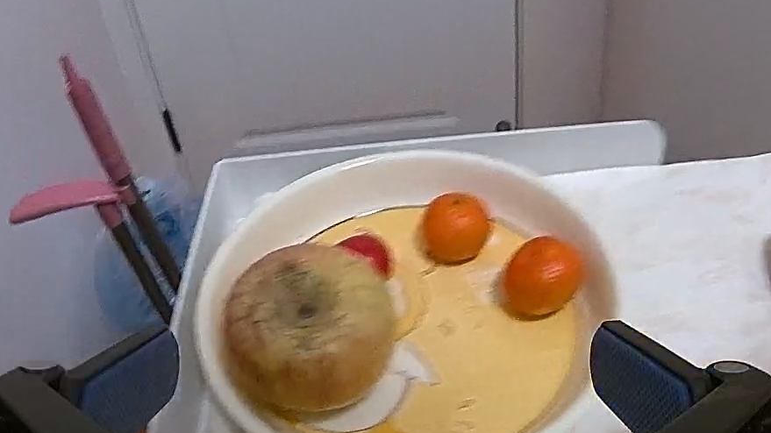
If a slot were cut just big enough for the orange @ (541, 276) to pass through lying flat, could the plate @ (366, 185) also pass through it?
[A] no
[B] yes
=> [A] no
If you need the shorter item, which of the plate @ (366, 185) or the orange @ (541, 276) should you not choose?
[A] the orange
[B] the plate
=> [B] the plate
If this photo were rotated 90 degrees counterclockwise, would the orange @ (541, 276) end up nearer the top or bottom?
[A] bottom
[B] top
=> [B] top
